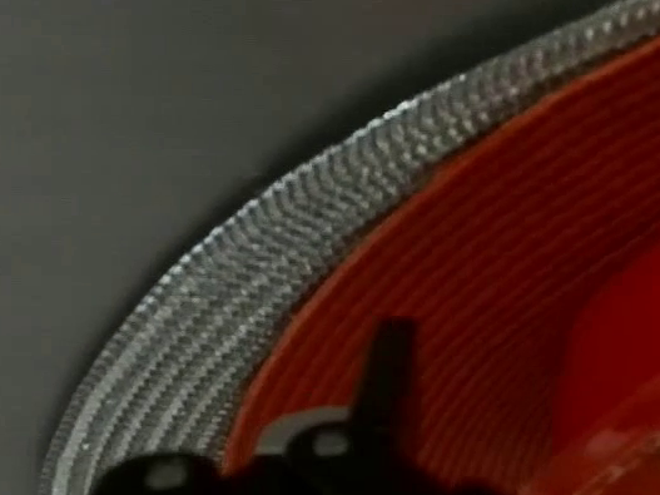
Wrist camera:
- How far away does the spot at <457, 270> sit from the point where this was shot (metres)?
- 0.19 m
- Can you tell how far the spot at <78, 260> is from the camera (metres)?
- 0.19 m
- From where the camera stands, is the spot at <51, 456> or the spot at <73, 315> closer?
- the spot at <73, 315>
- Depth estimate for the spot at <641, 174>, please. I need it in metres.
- 0.18 m
